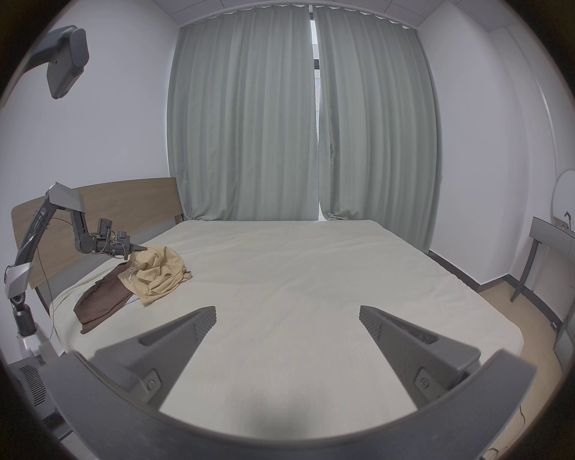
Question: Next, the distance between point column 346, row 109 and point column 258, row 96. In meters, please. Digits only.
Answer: 0.790

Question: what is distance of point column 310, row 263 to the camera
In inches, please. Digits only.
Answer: 27.7

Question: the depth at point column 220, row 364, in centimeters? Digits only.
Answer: 26.7

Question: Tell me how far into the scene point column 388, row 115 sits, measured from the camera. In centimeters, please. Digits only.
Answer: 108.8

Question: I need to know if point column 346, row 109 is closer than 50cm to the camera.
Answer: no

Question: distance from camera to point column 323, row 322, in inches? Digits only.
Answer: 15.0

